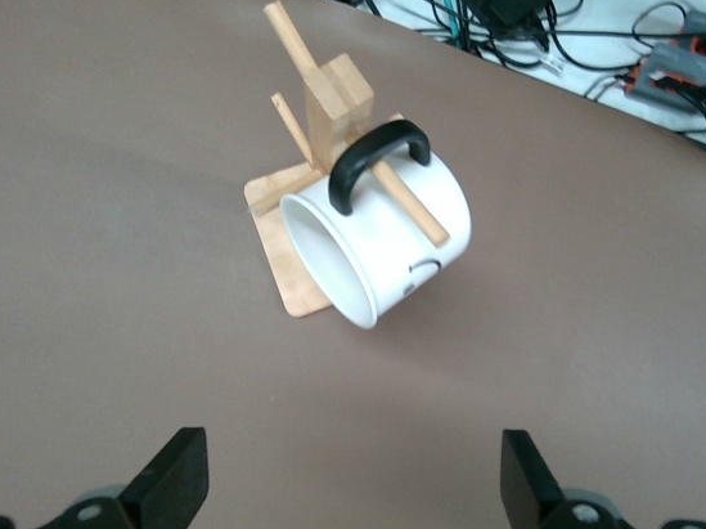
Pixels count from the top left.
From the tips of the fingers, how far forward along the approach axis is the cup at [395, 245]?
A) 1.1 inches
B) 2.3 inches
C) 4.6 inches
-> C
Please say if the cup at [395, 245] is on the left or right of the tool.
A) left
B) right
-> B
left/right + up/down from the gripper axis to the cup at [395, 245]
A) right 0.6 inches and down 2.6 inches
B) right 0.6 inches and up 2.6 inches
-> B
